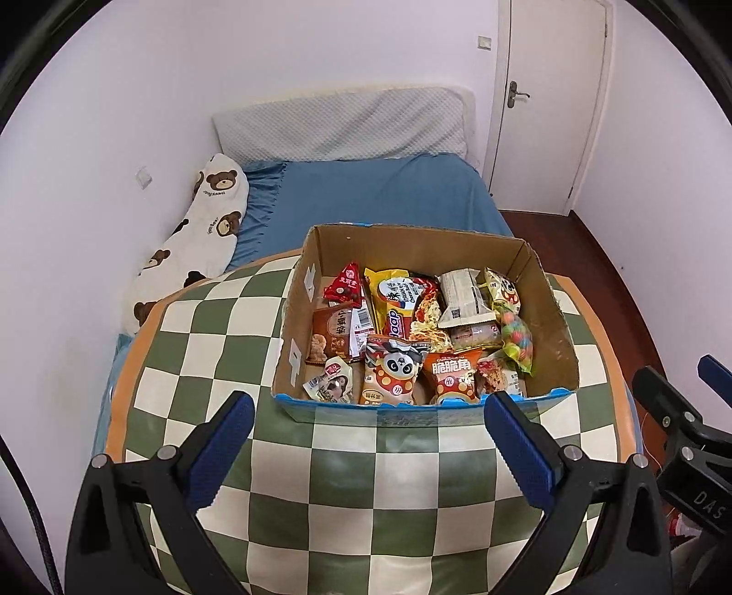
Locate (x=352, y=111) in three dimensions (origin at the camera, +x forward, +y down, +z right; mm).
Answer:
(1338, -1159, -91)

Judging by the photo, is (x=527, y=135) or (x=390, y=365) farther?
(x=527, y=135)

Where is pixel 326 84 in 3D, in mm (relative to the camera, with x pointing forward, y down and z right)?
(1228, -1312, -243)

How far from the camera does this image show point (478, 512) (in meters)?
0.274

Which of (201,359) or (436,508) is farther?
(201,359)

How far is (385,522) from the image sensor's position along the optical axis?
0.275m

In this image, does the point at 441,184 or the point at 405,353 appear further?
the point at 441,184

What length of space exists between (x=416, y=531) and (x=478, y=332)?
283 mm

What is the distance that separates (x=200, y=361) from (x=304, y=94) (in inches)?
63.64

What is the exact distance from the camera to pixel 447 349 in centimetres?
37.4

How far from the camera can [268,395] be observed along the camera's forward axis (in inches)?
13.77

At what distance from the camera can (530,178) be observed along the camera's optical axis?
1715mm

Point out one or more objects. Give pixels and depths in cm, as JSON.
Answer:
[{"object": "blue sheet", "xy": [375, 192], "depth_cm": 127.8}, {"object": "yellow packet", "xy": [393, 298], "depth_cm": 40.3}, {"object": "panda packet", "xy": [391, 368], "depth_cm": 33.2}, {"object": "bear-print bolster", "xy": [197, 242], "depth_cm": 103.4}, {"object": "orange packet", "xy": [451, 373], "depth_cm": 32.0}, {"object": "cardboard box", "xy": [555, 330], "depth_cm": 31.8}]

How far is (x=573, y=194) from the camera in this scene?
1747 millimetres

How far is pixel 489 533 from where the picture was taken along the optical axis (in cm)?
25.7

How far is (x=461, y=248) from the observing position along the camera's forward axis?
1.346ft

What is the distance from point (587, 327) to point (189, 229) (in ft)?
4.814

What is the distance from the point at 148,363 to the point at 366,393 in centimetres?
37.8
